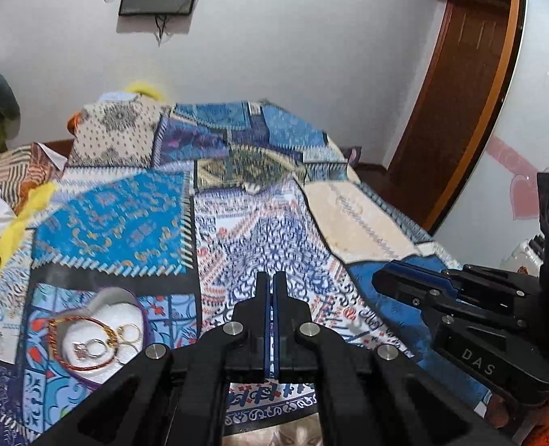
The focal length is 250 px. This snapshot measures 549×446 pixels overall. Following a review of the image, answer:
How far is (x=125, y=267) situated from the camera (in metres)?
0.241

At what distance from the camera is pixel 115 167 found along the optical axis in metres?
0.461

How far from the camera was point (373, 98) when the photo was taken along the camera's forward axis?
1.684 metres

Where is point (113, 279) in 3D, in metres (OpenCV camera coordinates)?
(-0.172, 0.062, 0.223)

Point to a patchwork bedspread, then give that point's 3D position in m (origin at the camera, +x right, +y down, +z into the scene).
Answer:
(109, 231), at (-0.207, 0.012, 0.265)

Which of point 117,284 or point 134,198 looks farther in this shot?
point 134,198

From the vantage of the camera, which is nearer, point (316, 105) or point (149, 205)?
point (149, 205)

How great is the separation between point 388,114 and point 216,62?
4.836 ft

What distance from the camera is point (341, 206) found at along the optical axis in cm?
41.4

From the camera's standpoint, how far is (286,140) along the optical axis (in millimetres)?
737

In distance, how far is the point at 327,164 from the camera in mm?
651

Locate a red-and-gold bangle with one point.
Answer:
(53, 341)

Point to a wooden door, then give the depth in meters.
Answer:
[455, 97], 1.308 meters

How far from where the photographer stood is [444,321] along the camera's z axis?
0.308ft

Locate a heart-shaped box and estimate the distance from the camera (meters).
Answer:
(143,320), 0.172 meters

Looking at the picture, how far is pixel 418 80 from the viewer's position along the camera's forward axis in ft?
5.375

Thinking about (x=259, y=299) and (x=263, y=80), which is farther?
(x=263, y=80)

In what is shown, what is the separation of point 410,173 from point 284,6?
160.9 centimetres

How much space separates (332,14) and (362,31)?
0.275 meters

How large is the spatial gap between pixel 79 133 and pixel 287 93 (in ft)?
4.332

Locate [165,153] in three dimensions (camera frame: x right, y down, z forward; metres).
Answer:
(-0.268, -0.171, 0.556)

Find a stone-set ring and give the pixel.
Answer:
(78, 348)

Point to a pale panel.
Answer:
(535,117)
